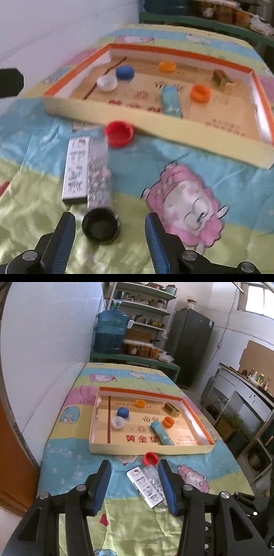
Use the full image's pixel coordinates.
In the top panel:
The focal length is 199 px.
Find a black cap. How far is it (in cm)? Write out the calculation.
Pixel: (100, 226)
Edges: (81, 226), (119, 226)
Size in pixels = 119 - 81 = 38 px
Actual size ≈ 3.0 cm
Distance from the camera = focal length · actual size / size in pixels = 199 · 3.0 / 38 = 15.7 cm
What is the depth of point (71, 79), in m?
0.288
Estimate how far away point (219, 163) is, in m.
0.185
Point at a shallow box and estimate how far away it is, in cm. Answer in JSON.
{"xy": [147, 123], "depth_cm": 20.6}
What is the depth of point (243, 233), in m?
0.138
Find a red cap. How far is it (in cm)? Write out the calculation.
Pixel: (119, 133)
Edges: (106, 136), (134, 131)
Size in pixels = √((134 - 106)² + (136 - 131)²) = 28 px
Actual size ≈ 3.1 cm
Distance from the camera = focal length · actual size / size in pixels = 199 · 3.1 / 28 = 22.0 cm
